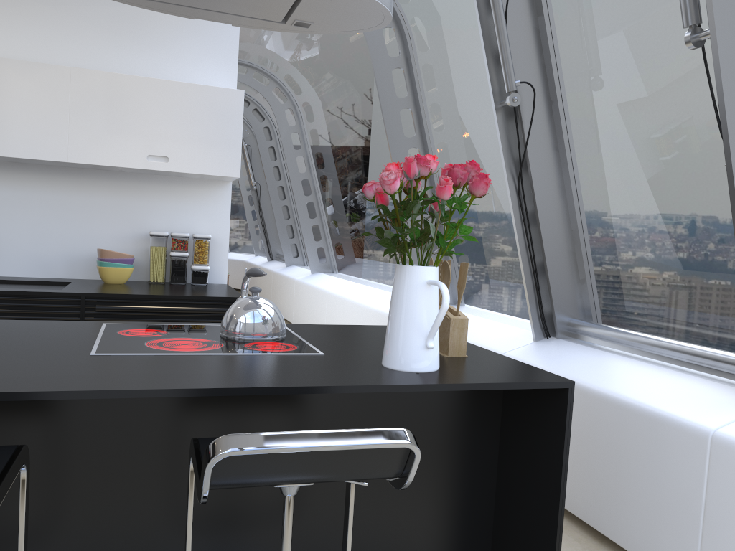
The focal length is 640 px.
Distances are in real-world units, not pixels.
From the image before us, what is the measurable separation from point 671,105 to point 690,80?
14 centimetres

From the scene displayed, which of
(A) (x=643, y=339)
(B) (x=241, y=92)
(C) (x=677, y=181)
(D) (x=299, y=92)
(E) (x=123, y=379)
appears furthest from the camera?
(D) (x=299, y=92)

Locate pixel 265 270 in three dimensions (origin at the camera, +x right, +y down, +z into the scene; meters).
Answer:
(-1.62, -0.07, 10.14)

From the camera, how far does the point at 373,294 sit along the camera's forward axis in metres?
5.90

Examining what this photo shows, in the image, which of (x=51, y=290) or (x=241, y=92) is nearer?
(x=51, y=290)

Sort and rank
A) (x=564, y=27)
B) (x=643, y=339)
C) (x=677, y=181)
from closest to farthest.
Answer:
(x=677, y=181), (x=643, y=339), (x=564, y=27)

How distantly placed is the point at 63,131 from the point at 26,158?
24 centimetres

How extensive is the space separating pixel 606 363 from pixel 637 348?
17 cm

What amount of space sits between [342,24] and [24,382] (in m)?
1.52

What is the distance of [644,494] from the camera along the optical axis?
7.90 feet

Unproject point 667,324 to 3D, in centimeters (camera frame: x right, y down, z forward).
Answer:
(139, 23, 295)

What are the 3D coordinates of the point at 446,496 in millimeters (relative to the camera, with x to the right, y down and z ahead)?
(246, 693, 1994)

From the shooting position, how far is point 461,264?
80.0 inches

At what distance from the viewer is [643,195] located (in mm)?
2891

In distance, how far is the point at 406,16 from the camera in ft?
15.1

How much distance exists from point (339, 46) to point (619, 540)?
188 inches

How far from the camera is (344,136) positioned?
21.7 ft

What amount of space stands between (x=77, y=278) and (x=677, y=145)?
3.31m

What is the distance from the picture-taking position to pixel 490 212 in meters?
4.20

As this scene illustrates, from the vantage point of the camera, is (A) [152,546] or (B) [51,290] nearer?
(A) [152,546]

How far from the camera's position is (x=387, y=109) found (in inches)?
185

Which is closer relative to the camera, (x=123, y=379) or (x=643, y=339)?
(x=123, y=379)

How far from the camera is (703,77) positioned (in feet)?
8.04
